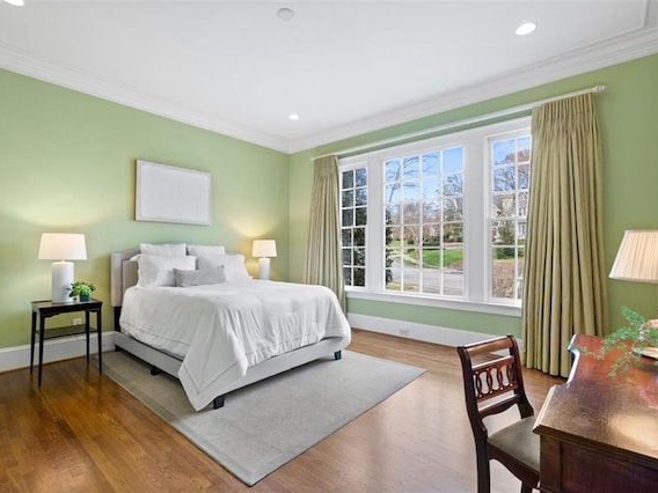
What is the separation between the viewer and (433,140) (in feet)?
13.8

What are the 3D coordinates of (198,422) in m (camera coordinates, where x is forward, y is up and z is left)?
(2.21, -1.18, 0.88)

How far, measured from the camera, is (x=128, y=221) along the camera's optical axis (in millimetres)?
3888

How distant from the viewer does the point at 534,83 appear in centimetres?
347

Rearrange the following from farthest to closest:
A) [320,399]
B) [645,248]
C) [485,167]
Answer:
[485,167]
[320,399]
[645,248]

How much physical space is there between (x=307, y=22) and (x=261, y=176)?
9.68ft

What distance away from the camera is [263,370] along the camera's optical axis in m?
2.74

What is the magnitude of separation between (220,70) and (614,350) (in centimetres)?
380

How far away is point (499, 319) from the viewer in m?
3.70

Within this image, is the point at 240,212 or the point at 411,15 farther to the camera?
the point at 240,212

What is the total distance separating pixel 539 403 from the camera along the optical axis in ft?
8.52

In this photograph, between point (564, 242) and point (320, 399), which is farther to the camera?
point (564, 242)

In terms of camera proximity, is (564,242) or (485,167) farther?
(485,167)

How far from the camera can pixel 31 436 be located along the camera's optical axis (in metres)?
2.03

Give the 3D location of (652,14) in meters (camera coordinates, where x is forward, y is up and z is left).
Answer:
(2.65, 1.80, -2.50)

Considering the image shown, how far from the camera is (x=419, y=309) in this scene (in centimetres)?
432

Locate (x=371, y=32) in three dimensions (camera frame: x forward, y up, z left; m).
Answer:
(2.82, 1.80, -0.35)

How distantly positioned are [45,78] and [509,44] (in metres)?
4.44

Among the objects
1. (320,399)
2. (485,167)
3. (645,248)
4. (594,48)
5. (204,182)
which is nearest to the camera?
(645,248)

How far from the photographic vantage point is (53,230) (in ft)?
10.9

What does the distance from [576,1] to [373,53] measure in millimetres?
1541

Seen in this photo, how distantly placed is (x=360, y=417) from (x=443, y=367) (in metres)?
1.34

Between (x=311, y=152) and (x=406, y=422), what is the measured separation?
437 centimetres
